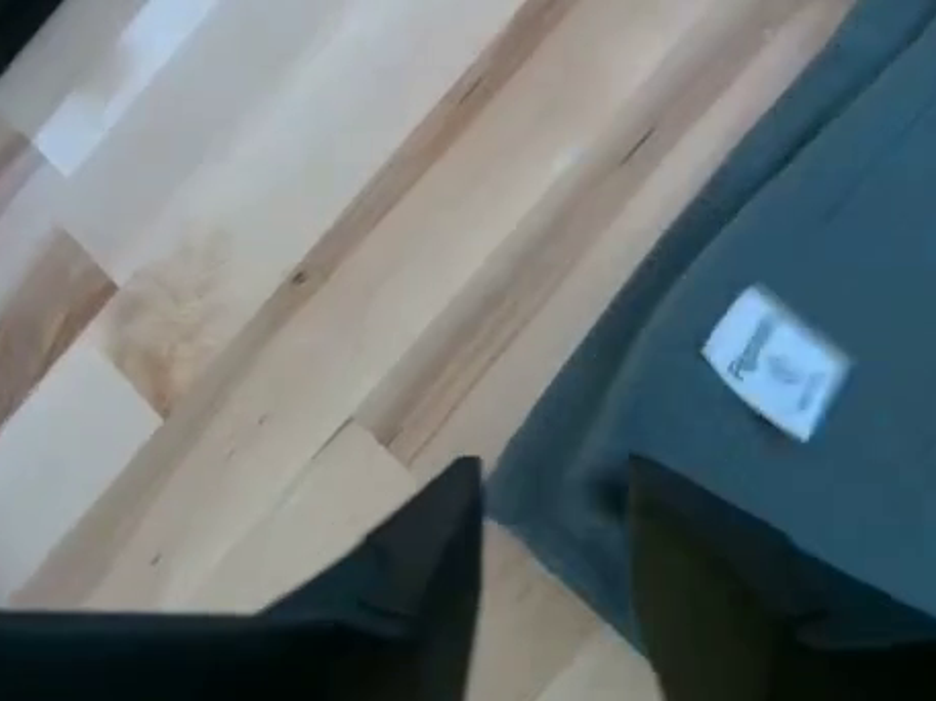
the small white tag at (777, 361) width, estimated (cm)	3
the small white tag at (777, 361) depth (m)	0.15
